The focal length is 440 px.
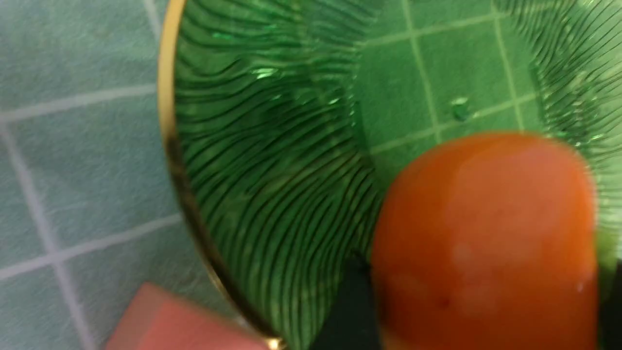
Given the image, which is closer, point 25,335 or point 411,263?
point 411,263

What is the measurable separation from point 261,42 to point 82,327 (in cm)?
10.2

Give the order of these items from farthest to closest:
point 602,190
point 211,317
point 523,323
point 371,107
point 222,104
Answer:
point 602,190, point 371,107, point 222,104, point 211,317, point 523,323

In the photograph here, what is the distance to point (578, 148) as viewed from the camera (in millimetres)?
226

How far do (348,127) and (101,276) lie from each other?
9.8 cm

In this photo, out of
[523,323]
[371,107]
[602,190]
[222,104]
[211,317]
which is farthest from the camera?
[602,190]

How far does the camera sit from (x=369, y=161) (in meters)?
0.172

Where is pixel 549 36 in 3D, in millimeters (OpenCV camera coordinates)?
(119, -73, 222)

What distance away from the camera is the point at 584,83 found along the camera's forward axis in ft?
0.746

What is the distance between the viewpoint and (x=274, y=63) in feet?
0.484

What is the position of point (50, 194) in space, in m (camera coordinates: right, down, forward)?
(-0.073, 0.004, 0.123)

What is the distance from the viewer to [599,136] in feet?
0.746

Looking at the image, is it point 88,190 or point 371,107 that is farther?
point 371,107

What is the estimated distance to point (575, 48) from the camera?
0.225 meters

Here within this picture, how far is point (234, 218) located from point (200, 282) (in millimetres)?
24

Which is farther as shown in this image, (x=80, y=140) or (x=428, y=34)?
(x=428, y=34)

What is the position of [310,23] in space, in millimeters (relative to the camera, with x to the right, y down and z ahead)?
(-1, -56, 157)

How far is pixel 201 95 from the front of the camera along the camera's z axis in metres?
0.133

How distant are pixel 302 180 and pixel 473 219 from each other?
2.94 inches

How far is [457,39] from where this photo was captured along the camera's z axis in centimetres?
19.7

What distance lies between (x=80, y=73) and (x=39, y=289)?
0.062 m

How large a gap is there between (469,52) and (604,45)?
0.267 ft

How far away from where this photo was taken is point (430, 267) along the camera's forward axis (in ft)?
0.296
